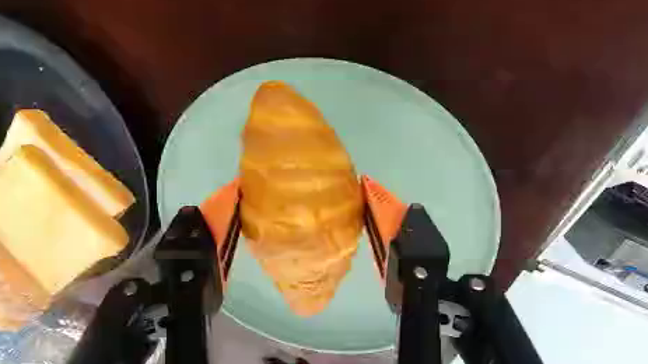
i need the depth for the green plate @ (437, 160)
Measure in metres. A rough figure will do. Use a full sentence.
The camera sees the green plate @ (437, 160) at a depth of 0.22 m.
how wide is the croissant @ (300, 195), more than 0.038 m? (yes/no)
yes
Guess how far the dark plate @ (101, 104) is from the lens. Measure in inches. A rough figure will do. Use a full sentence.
Relative to the camera, the dark plate @ (101, 104) sits at a depth of 10 in.
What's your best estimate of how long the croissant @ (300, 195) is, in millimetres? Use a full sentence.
The overall length of the croissant @ (300, 195) works out to 121 mm.
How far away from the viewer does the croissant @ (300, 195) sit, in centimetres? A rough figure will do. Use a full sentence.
Measured from the camera, the croissant @ (300, 195) is 15 cm away.
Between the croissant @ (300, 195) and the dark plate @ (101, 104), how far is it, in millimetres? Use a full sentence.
Between the dark plate @ (101, 104) and the croissant @ (300, 195), the distance is 190 mm.
